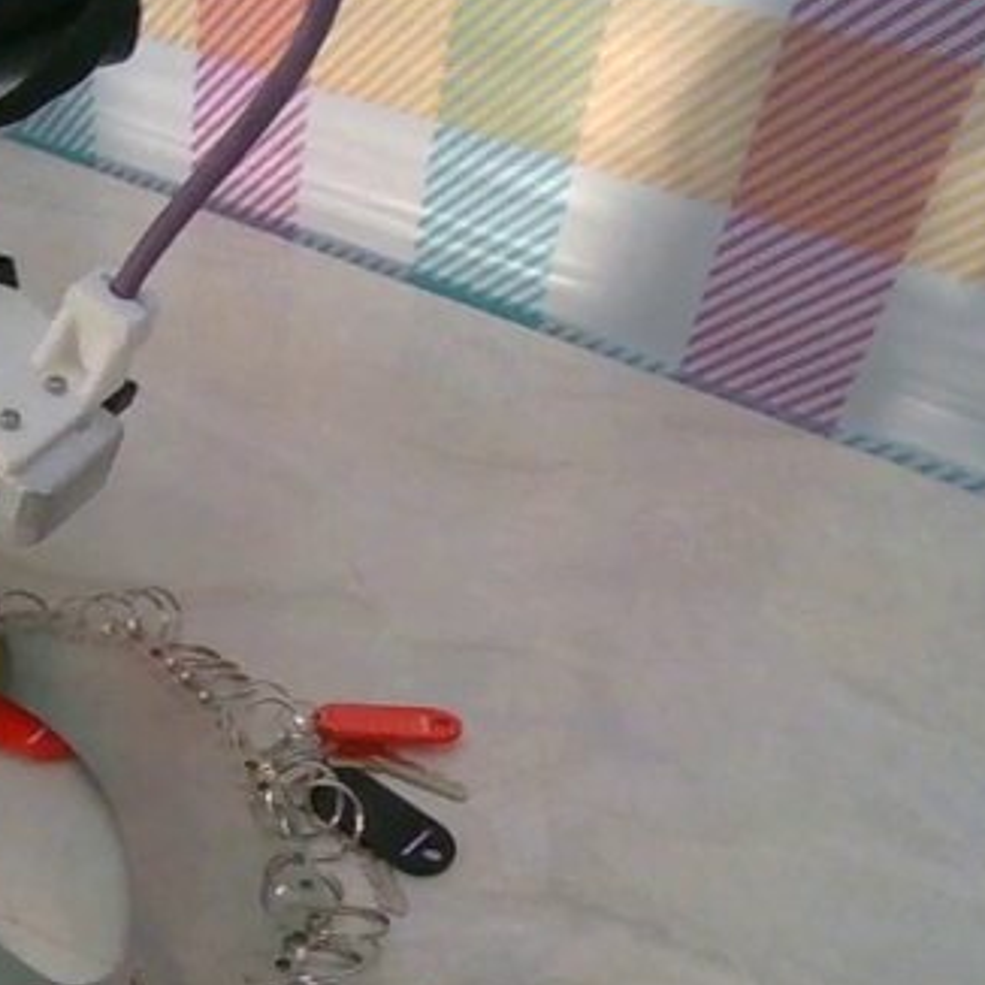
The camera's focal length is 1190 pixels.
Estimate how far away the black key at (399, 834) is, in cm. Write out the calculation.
Physical span ≈ 4.5 cm
Edge pixels: (328, 783), (448, 870)
Span in pixels = √((448 − 328)² + (870 − 783)²) = 148 px
Depth = focal length × physical span / span in pixels = 1190 × 4.5 / 148 = 36.2 cm
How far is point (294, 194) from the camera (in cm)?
74.0
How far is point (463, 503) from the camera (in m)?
0.503
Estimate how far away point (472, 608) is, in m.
0.446
